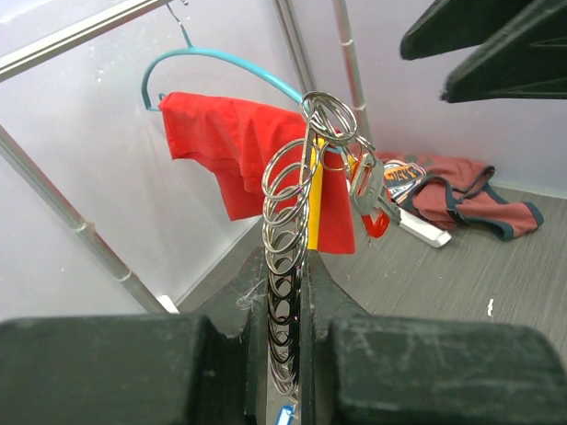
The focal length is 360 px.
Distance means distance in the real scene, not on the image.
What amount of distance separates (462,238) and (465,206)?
0.061 metres

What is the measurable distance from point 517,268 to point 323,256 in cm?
35.1

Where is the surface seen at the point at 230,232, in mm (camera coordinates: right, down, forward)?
(-130, 49, 890)

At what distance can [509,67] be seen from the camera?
6.17 inches

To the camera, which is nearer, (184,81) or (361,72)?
(184,81)

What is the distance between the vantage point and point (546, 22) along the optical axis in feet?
0.472

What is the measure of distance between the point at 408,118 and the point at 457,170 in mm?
170

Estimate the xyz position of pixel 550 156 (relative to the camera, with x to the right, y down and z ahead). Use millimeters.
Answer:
(524, -109, 694)

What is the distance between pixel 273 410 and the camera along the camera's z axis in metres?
0.564

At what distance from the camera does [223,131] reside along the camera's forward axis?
1.706 feet

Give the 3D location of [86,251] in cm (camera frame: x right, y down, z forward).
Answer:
(-36.4, 7.2, 66.4)

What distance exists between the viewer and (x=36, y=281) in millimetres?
614

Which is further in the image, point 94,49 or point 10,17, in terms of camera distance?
point 94,49

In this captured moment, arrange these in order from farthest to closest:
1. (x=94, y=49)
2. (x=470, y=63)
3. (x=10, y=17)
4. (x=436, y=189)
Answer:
(x=436, y=189) > (x=94, y=49) > (x=10, y=17) > (x=470, y=63)

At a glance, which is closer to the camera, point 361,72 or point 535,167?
point 535,167

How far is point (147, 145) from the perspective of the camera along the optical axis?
2.293ft

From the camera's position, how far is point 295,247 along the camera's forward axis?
12.1 cm

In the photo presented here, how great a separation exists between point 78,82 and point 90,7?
0.119m

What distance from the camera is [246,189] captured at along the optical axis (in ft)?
1.811

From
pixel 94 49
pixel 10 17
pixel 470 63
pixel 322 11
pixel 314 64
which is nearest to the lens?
pixel 470 63

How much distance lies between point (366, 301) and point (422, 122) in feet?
1.452

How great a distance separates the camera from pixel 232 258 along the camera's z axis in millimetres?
852

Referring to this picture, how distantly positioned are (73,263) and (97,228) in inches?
2.93
